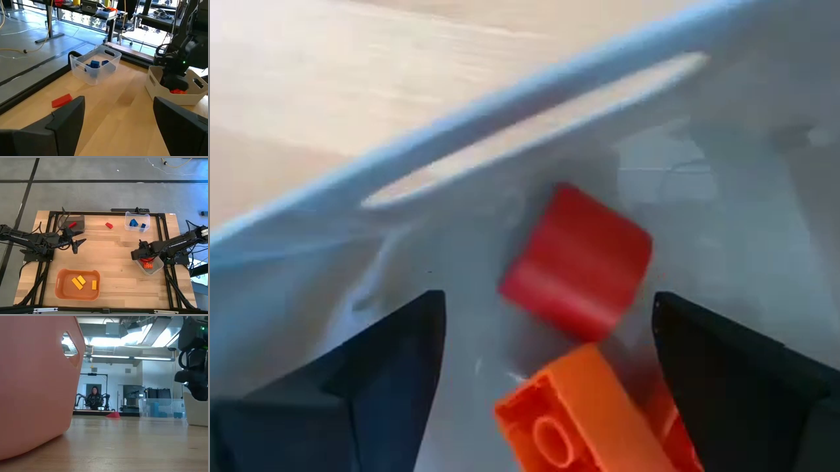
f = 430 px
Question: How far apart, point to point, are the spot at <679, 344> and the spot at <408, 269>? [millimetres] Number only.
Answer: 84

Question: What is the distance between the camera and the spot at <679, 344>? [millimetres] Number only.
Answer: 93

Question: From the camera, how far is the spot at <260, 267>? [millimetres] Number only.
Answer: 136

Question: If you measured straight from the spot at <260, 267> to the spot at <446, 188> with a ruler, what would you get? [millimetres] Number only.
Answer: 68

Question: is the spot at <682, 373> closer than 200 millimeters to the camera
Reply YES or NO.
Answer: YES

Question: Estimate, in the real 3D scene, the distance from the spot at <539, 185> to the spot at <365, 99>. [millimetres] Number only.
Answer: 58

